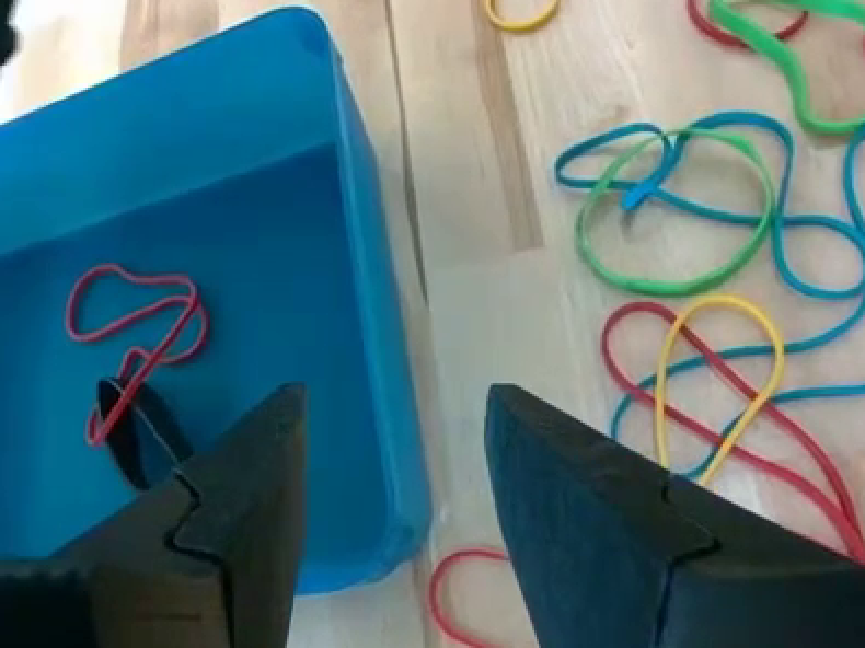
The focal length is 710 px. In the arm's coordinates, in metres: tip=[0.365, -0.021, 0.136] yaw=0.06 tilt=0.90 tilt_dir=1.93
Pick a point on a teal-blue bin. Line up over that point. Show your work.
Teal-blue bin: pixel (193, 171)
Spot straight below the gripper: (516, 541)
Error right in the image: about -0.116 m
Error up in the image: about 0.156 m
Image right, in the arm's axes = (cos(yaw), sin(yaw)) = (cos(0.06), sin(0.06)) = (0.998, 0.060)
Image up, in the arm's axes = (-sin(yaw), cos(yaw)) = (-0.060, 0.998)
Move = error right * image right + error up * image up = -0.116 * (0.998, 0.060) + 0.156 * (-0.060, 0.998) = (-0.125, 0.149) m
Goal = tip + move = (0.365, -0.021) + (-0.125, 0.149) = (0.240, 0.128) m
Length of the move = sqrt((-0.125)^2 + 0.149^2) = 0.194 m
Lined up before moving (within 0.02 m)? 0.194 >= 0.02, so no
